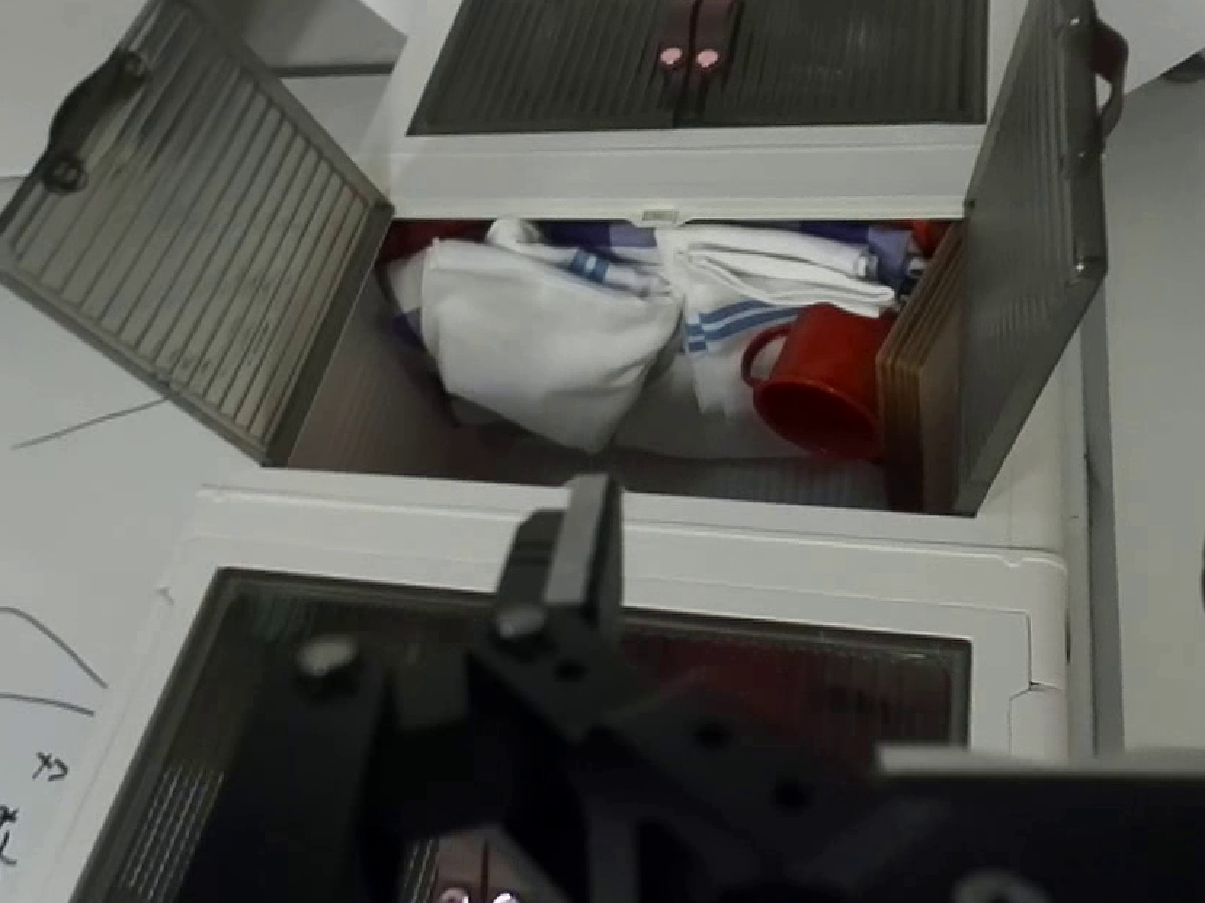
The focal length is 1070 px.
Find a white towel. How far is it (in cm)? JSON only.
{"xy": [541, 342], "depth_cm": 71.8}
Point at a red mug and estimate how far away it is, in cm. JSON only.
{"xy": [813, 400], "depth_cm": 68.2}
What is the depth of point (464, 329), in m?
0.72
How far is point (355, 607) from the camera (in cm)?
55.6
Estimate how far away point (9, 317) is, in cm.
115.1
